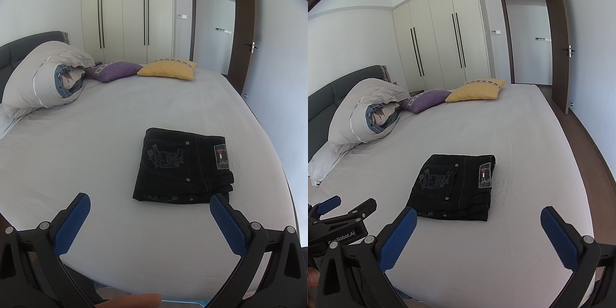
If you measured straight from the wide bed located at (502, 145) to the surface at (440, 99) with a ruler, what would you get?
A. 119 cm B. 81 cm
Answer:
B.
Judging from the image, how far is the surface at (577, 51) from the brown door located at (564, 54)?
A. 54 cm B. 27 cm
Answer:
B.
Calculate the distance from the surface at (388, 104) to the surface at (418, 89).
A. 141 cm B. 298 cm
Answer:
A.
